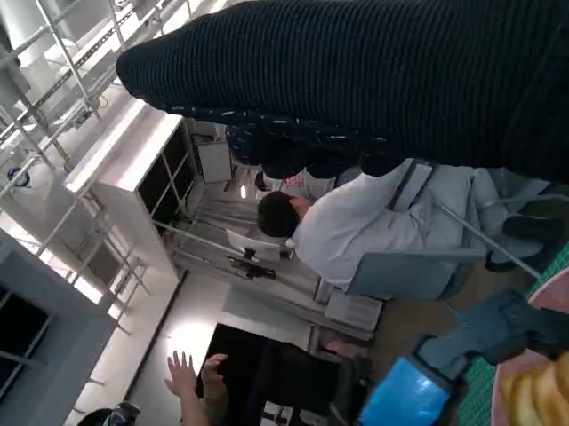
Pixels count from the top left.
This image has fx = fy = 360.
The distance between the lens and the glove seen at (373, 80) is 7 cm.
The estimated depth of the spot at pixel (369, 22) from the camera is 7 cm.
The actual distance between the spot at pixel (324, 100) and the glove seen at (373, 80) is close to 1 cm.
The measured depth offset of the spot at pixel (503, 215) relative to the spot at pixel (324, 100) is 115 cm.
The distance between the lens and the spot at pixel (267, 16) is 8 cm.
